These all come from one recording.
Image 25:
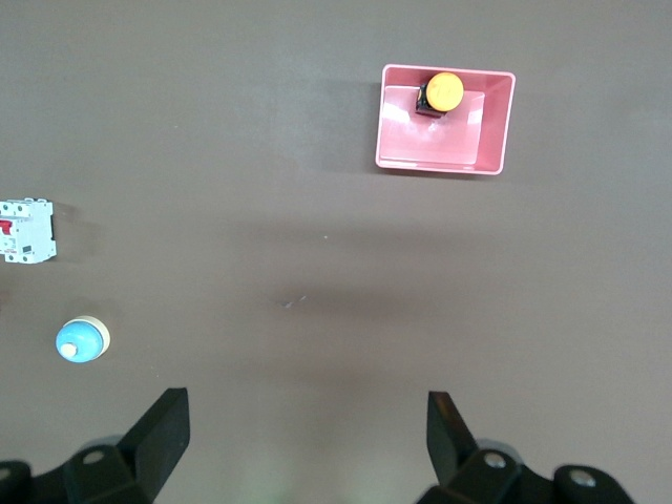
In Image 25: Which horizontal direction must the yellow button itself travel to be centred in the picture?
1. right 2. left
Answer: 2. left
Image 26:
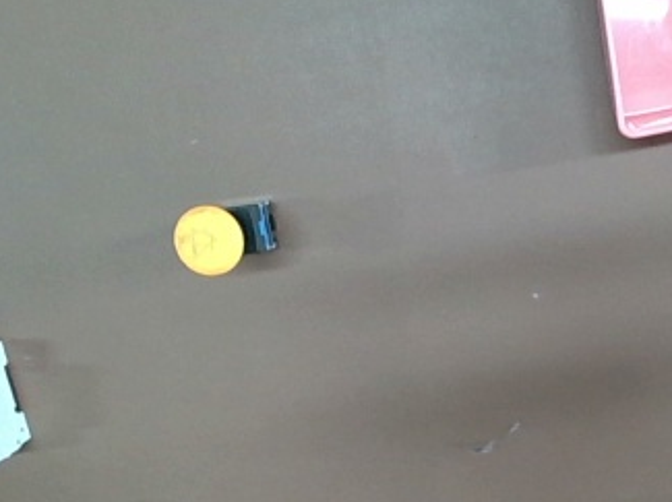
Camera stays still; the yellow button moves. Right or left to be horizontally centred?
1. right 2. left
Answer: 1. right
